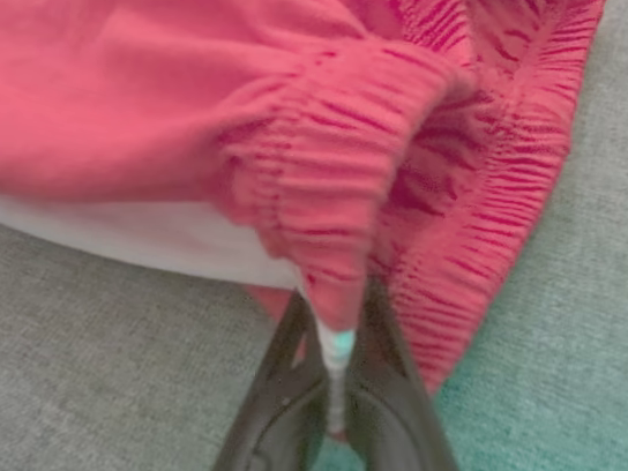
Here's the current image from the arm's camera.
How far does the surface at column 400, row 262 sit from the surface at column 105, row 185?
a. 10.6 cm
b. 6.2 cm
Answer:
b
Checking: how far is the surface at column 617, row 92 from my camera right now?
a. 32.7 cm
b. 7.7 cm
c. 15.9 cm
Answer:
c
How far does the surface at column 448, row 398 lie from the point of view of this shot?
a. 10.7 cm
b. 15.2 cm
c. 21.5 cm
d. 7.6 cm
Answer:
a
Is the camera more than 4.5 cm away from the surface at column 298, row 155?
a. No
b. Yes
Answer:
b
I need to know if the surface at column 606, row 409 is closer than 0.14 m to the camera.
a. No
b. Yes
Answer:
b
